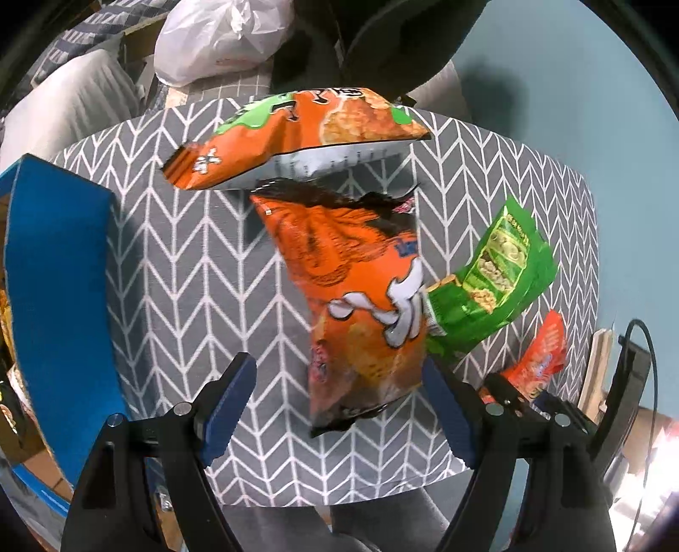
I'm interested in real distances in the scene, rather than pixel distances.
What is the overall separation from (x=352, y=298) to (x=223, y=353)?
11.8 cm

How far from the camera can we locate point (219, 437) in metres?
0.069

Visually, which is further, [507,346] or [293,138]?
[507,346]

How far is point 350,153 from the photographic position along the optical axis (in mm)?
147

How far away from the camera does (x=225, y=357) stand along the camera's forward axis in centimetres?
18.0

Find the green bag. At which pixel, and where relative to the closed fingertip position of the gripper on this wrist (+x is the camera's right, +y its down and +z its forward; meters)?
[497,280], offset (0.104, -0.038, 0.018)

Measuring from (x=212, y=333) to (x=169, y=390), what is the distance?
6.9 centimetres

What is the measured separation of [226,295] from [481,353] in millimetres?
231

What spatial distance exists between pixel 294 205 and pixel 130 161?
0.567ft

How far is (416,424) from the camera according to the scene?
0.698 feet

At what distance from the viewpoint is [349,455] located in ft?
0.666

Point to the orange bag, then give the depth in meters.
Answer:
(361, 297), 0.121 meters

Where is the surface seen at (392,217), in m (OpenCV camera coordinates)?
(0.029, -0.037, 0.134)

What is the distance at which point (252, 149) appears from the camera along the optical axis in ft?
0.400

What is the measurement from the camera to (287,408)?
19.1cm

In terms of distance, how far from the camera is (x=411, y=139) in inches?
5.65

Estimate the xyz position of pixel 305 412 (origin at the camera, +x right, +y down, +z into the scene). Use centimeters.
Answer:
(-2.6, 10.2, 19.3)

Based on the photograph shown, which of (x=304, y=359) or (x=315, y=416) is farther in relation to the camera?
(x=304, y=359)

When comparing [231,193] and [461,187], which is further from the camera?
[461,187]
